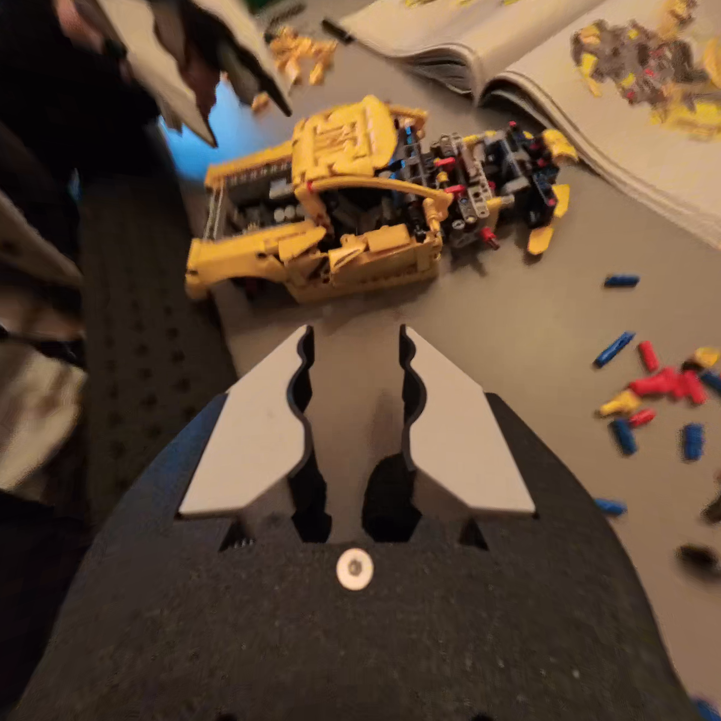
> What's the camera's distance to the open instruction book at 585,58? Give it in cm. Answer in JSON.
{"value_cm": 21.8}
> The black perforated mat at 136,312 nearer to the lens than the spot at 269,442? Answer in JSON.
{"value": false}
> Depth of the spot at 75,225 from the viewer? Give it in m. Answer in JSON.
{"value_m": 0.302}
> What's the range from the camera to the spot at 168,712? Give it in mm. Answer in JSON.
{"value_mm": 37}
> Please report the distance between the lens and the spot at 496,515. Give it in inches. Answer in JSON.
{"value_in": 2.4}
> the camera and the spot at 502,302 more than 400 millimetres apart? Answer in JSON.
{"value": false}
